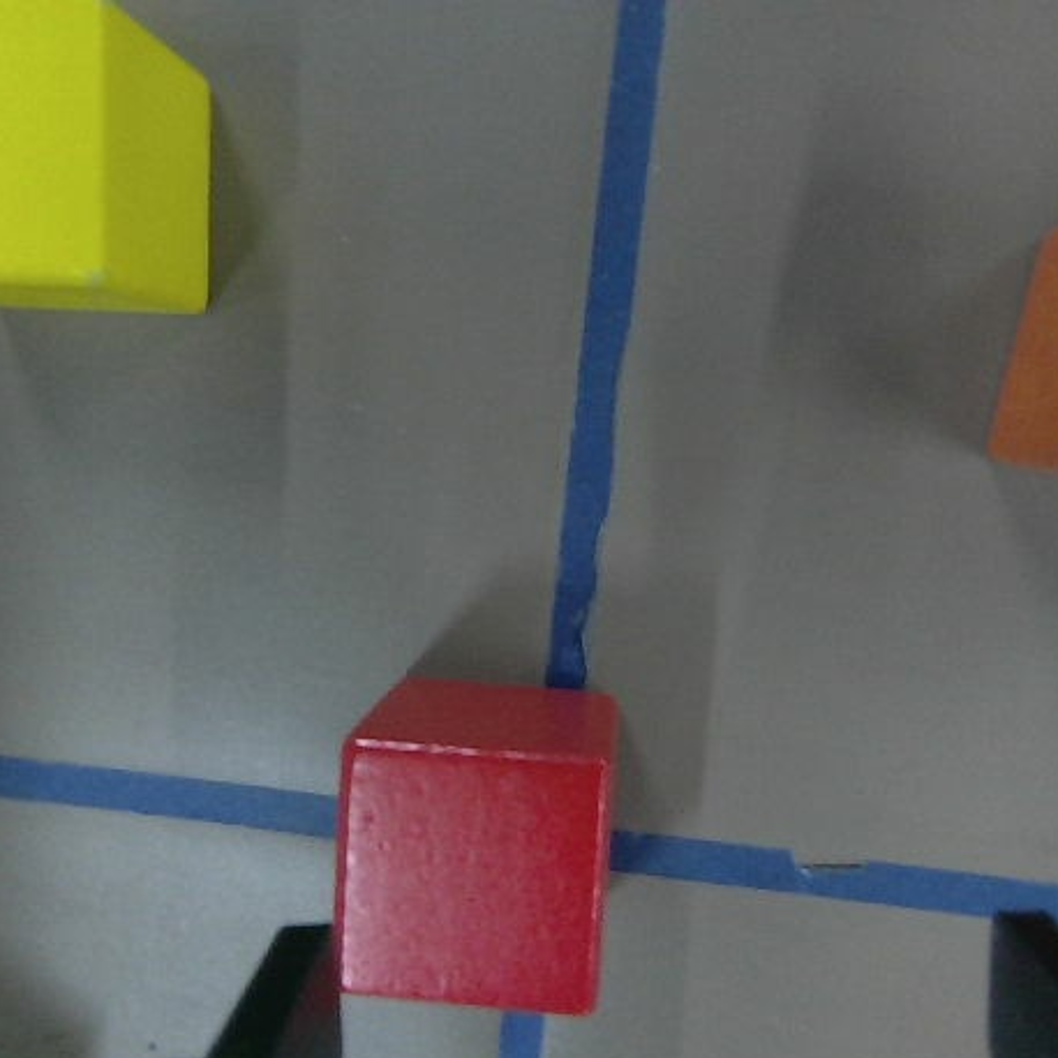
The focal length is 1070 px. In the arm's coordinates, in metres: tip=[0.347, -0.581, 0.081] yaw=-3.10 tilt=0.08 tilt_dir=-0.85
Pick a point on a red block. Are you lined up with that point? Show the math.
Red block: pixel (477, 786)
Where the gripper would land: (651, 796)
Error right in the picture ≈ -0.031 m
Error up in the picture ≈ 0.015 m
Picture right, in the arm's axes = (cos(yaw), sin(yaw)) = (cos(-3.10), sin(-3.10)) = (-0.999, -0.042)
Picture up, in the arm's axes = (-sin(yaw), cos(yaw)) = (0.042, -0.999)
Move = error right * picture right + error up * picture up = -0.031 * (-0.999, -0.042) + 0.015 * (0.042, -0.999) = (0.032, -0.014) m
Target = tip + move = (0.347, -0.581) + (0.032, -0.014) = (0.379, -0.595) m
Distance to move = sqrt(0.032^2 + (-0.014)^2) = 0.035 m
Lined up (within 0.02 m)? 0.035 >= 0.02, so no
